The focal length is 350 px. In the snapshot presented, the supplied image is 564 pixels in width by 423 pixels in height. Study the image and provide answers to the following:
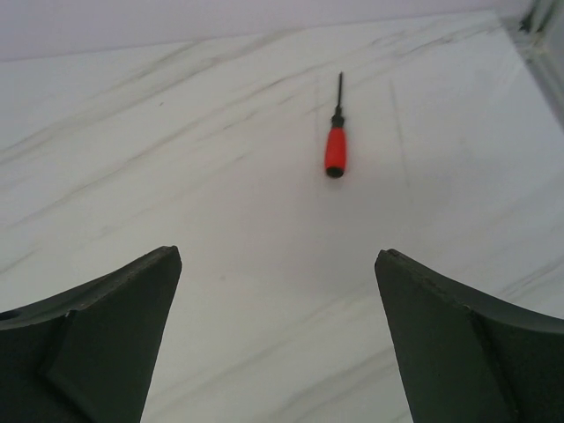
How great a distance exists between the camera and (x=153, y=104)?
44.9 cm

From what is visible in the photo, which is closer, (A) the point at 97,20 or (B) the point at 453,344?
(B) the point at 453,344

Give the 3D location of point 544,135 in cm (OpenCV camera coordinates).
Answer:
(27.8, -8.4, 36.6)

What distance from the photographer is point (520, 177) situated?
343mm

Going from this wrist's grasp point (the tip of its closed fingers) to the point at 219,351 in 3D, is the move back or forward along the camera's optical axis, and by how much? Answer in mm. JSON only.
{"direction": "forward", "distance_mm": 138}

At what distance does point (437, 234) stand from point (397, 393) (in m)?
0.143

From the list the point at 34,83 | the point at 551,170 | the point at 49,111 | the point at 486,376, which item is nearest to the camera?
the point at 486,376

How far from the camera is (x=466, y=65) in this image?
42.8 cm

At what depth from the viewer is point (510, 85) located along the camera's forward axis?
40.5cm

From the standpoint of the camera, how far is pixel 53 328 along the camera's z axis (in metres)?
0.068

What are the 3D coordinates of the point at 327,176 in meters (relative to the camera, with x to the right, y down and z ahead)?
(0.045, -0.039, 0.365)

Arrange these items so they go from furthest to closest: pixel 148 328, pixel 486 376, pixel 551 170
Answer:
pixel 551 170
pixel 148 328
pixel 486 376

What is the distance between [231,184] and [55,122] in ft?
0.899

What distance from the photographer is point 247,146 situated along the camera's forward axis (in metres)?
0.397

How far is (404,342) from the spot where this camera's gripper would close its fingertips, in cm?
6.2

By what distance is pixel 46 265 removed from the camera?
0.344 metres

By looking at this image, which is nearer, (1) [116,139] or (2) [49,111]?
(1) [116,139]

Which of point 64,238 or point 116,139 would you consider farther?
point 116,139

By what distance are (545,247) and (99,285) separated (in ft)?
1.158

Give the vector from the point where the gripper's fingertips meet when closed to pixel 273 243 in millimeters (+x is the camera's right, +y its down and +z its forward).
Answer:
(-5, 11, 183)

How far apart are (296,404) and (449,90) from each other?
379 millimetres

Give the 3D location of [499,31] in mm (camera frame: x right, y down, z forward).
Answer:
(285, -242, 454)

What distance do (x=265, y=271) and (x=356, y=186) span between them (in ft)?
0.419

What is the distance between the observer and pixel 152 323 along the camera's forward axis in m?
0.120

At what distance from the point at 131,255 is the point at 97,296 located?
0.274 m

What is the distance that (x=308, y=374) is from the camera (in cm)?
27.2

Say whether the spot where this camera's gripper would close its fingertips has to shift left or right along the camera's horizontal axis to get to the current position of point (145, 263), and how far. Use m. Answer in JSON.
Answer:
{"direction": "left", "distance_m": 0.042}
